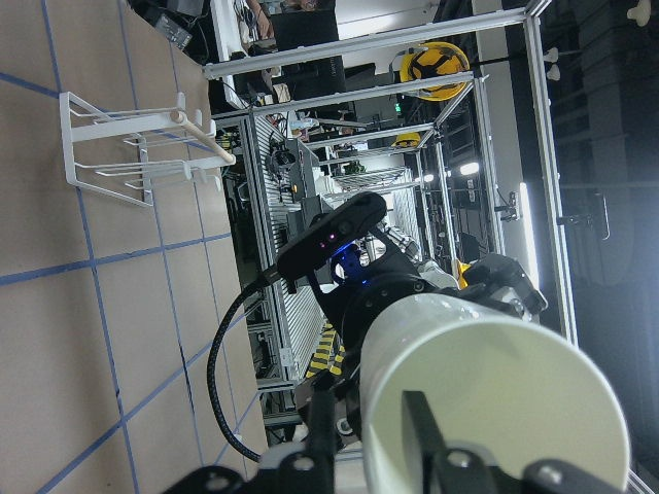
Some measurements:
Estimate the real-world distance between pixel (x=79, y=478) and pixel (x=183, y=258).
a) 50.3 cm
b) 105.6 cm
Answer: a)
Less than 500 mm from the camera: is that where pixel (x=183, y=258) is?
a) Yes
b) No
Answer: b)
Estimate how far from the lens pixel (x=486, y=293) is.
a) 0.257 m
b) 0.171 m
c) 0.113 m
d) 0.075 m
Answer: a)
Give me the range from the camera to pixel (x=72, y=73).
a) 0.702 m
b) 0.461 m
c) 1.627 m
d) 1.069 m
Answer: a)
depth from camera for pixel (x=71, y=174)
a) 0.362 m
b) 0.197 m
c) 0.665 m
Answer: c)
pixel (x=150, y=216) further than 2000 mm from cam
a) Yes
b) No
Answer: b)
